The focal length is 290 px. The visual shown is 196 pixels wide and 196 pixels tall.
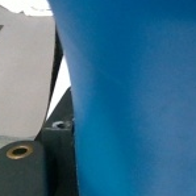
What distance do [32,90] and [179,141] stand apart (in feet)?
4.495

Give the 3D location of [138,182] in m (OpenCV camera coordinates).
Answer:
(0.009, 0.019, 0.065)

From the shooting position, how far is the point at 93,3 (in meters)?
0.044

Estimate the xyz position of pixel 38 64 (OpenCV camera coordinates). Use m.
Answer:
(-0.300, -0.172, 1.523)

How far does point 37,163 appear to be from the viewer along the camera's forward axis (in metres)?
0.074

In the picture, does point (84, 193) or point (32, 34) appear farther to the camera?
point (32, 34)

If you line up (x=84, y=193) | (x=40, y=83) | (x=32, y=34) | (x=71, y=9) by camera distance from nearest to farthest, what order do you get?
(x=71, y=9), (x=84, y=193), (x=40, y=83), (x=32, y=34)

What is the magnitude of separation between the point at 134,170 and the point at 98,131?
0.012 metres

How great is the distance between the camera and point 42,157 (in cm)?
7.7

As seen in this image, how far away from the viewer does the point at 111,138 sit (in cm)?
6.2

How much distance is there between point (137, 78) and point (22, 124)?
1.237 m

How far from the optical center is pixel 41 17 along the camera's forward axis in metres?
1.887

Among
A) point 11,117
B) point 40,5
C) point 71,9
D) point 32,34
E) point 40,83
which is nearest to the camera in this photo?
point 71,9

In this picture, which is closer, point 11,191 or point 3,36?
point 11,191

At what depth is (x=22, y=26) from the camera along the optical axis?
1.820 metres

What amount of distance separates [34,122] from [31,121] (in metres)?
0.021

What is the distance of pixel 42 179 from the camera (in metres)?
0.068

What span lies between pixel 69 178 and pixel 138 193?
25 millimetres

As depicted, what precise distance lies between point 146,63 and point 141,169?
27 mm

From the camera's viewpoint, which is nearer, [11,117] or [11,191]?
[11,191]

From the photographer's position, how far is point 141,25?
4.3 centimetres

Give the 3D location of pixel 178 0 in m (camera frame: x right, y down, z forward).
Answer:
(0.011, -0.014, 0.039)

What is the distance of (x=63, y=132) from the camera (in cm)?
8.4
